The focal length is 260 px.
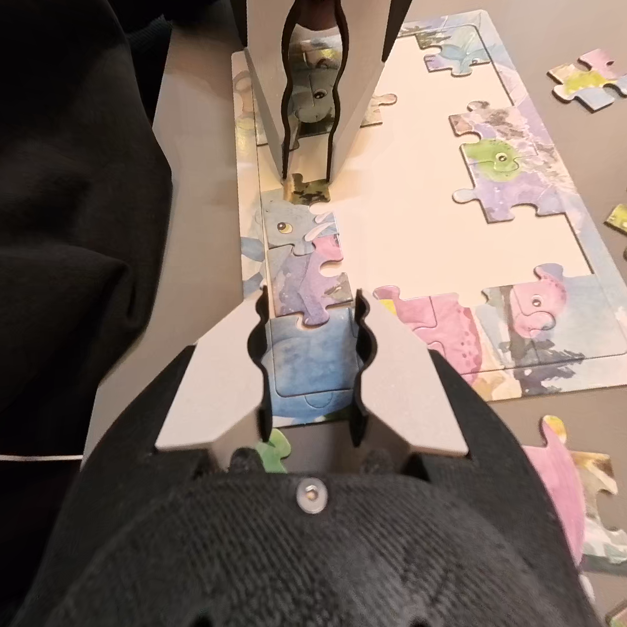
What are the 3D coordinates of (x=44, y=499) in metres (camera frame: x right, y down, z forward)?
(-0.144, 0.100, 0.141)

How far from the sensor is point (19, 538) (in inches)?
5.31

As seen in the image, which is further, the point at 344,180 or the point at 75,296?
the point at 344,180

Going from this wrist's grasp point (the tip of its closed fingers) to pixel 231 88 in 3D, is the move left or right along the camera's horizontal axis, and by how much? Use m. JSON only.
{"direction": "left", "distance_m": 0.068}

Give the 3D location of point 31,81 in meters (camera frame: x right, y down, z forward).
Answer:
(-0.148, -0.121, 0.138)

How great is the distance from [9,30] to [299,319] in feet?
0.65

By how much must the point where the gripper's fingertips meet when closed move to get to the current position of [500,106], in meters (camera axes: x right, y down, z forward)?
(0.135, -0.136, 0.038)

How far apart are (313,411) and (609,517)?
14.1 centimetres

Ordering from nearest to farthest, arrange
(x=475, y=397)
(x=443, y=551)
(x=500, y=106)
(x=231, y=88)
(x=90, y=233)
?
(x=443, y=551) → (x=475, y=397) → (x=90, y=233) → (x=500, y=106) → (x=231, y=88)

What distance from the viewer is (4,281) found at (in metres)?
0.12

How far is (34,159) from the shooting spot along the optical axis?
0.449 feet

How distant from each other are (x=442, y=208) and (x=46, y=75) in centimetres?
23.9

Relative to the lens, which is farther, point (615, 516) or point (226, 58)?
point (226, 58)

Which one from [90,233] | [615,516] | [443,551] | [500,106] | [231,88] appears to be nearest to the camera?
[443,551]

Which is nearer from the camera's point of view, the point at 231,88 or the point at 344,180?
the point at 344,180

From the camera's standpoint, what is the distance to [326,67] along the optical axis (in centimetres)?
21.4

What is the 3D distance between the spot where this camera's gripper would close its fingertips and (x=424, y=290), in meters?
0.07

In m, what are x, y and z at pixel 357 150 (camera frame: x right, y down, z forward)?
(0.032, -0.117, 0.189)

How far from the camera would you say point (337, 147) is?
16.2cm

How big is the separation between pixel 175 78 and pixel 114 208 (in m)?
0.15

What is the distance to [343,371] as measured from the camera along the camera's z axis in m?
0.15

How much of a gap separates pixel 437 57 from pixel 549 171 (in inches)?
5.06

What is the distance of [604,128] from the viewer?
0.586 feet

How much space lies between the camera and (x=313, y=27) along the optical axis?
177 mm

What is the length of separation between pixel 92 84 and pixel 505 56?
294mm

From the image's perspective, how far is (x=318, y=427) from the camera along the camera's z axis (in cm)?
13.9

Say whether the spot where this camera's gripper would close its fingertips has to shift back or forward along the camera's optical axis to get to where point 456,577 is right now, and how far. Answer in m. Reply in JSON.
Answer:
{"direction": "back", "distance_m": 0.112}
